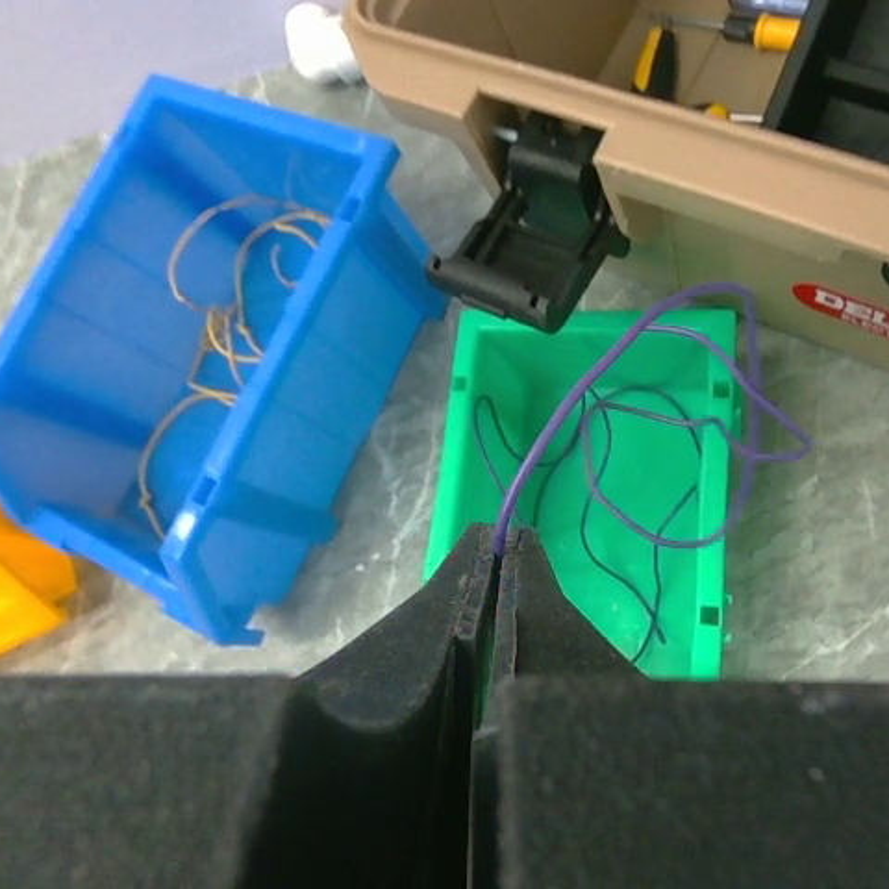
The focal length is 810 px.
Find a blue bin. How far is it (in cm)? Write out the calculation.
Location: (84, 378)
Edge pixels: (93, 559), (341, 127)
Apparent size = sqrt((341 - 93)^2 + (559 - 127)^2) = 498 px
Actual size ≈ 24.6 cm
Depth = focal length * actual size / apparent size = 810 * 24.6 / 498 = 40.0 cm
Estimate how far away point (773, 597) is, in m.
0.372
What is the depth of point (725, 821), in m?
0.030
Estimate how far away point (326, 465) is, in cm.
41.3
